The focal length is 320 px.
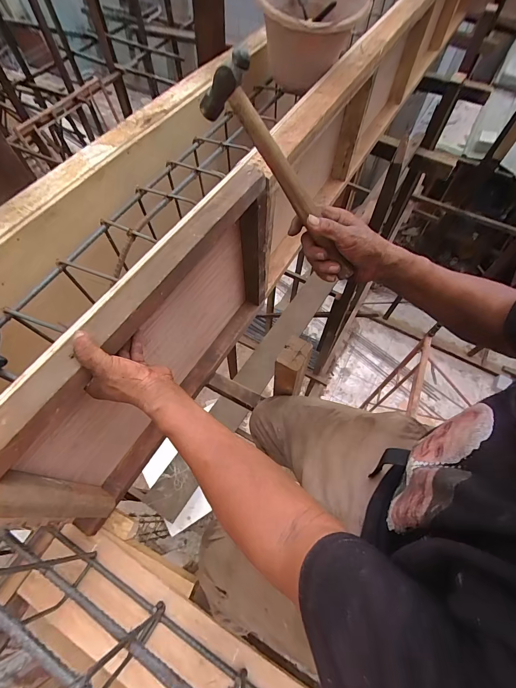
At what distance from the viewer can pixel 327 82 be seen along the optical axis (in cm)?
72.5

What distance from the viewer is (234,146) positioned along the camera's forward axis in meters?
0.693

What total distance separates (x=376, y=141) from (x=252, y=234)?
1.012m

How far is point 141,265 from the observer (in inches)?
18.05

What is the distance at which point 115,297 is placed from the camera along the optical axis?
17.09 inches

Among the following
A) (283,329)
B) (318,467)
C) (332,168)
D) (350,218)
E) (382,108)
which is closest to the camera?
(350,218)

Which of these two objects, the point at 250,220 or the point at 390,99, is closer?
the point at 250,220

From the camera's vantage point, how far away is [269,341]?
6.612 ft

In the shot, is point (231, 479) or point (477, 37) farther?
point (477, 37)

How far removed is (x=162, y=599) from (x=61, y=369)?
0.496m

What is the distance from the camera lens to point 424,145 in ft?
4.110

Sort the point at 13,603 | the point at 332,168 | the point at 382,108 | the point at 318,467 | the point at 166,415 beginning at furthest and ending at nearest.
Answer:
the point at 382,108
the point at 332,168
the point at 13,603
the point at 318,467
the point at 166,415

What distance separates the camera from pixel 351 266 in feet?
1.453

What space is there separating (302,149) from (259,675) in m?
0.972

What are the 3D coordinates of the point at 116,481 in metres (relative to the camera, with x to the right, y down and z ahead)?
(-0.296, 0.288, 0.667)

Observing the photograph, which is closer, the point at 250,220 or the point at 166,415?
the point at 166,415

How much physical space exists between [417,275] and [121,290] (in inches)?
16.15

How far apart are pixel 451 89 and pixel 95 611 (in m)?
1.737

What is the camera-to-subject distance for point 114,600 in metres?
0.605

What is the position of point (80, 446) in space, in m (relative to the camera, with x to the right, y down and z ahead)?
(-0.300, 0.174, 0.540)

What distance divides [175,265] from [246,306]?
386 mm

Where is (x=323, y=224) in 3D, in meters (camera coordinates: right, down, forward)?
(0.084, -0.153, 0.406)

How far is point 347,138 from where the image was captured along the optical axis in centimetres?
97.7
